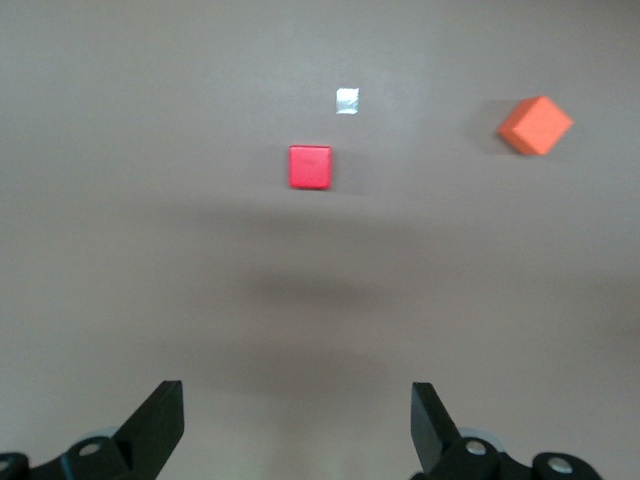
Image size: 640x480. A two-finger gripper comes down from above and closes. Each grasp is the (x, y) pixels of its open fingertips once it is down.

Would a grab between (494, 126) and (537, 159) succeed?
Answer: Yes

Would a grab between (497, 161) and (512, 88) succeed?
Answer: No

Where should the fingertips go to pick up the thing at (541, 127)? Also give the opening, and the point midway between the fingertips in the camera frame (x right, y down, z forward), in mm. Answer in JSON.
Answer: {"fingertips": [[529, 89], [530, 163]], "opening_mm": 89, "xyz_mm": [256, -145, 476]}

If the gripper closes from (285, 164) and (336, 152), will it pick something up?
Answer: Yes

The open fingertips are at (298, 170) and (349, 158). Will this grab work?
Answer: No

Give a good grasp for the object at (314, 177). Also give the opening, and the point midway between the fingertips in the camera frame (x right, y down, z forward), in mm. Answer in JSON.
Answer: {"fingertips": [[284, 165], [338, 166]], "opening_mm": 69, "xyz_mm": [-15, -99, 491]}

